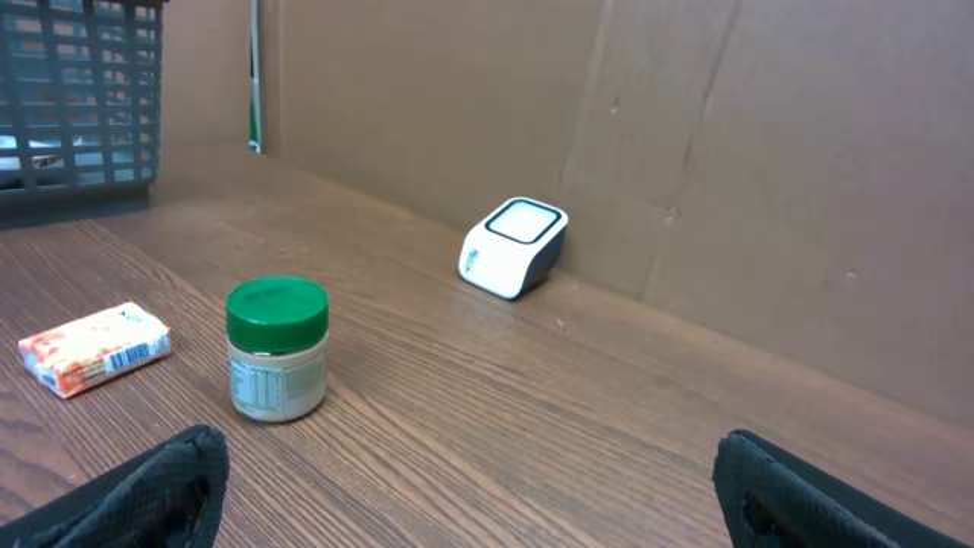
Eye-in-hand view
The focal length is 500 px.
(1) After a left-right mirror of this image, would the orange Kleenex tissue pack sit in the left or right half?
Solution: right
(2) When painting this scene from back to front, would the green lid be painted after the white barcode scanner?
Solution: yes
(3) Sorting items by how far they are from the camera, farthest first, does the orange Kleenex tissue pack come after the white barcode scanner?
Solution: yes
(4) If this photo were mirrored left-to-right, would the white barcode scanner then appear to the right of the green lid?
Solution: no
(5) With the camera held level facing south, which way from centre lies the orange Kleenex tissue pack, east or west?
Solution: east
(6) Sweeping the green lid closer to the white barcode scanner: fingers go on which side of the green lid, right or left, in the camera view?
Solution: left
